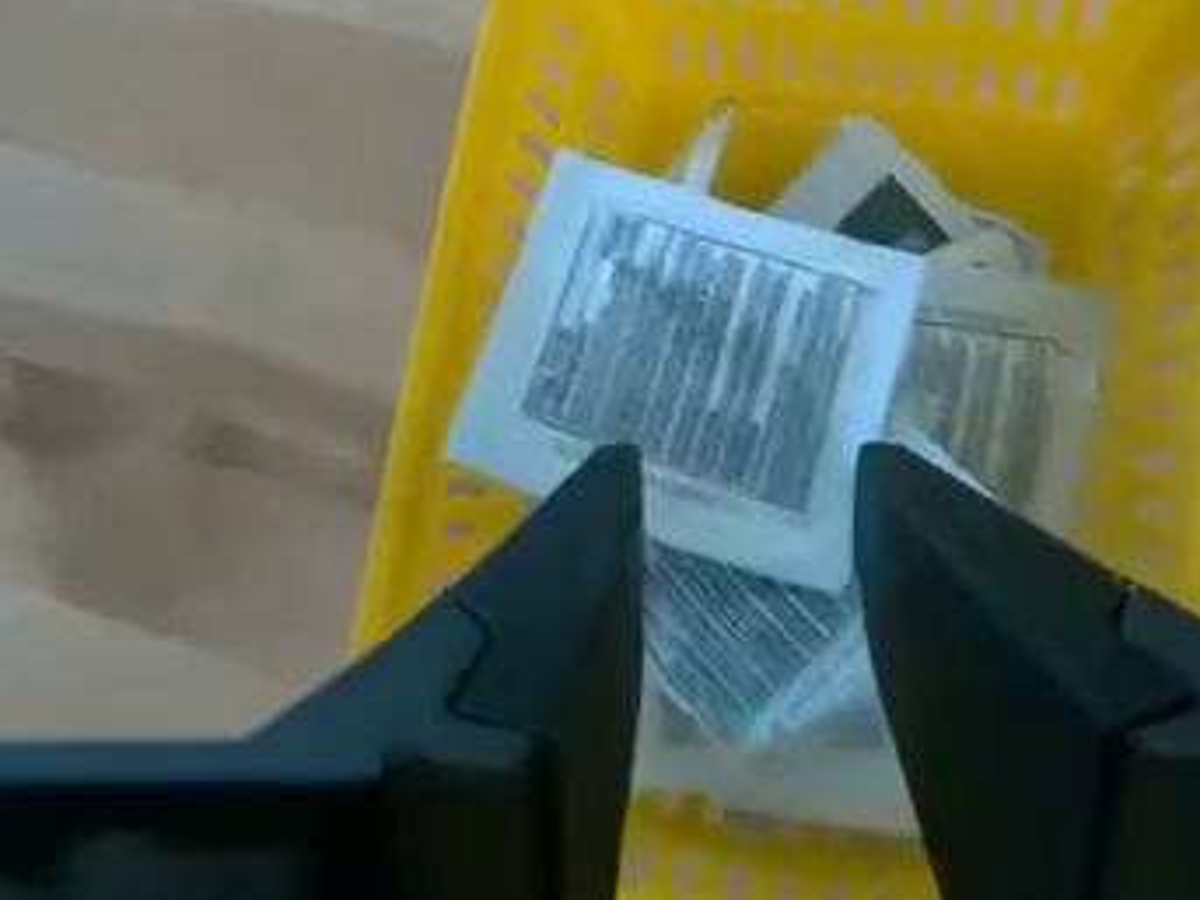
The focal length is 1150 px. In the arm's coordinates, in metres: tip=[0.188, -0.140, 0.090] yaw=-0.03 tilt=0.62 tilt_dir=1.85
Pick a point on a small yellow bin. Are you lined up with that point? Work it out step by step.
Small yellow bin: at (1040, 26)
Spot straight below the gripper: (818, 526)
Offset right in the picture ≈ 0.037 m
Offset up in the picture ≈ 0.081 m
Picture right, in the arm's axes = (cos(yaw), sin(yaw)) = (cos(-0.03), sin(-0.03)) = (1.000, -0.030)
Picture up, in the arm's axes = (-sin(yaw), cos(yaw)) = (0.030, 1.000)
Move = offset right · picture right + offset up · picture up = 0.037 · (1.000, -0.030) + 0.081 · (0.030, 1.000) = (0.039, 0.080) m
Target = tip + move = (0.188, -0.140) + (0.039, 0.080) = (0.227, -0.060) m
Distance to move = √(0.039² + 0.080²) = 0.089 m
Lined up (within 0.02 m)? 0.089 ≥ 0.02, so no
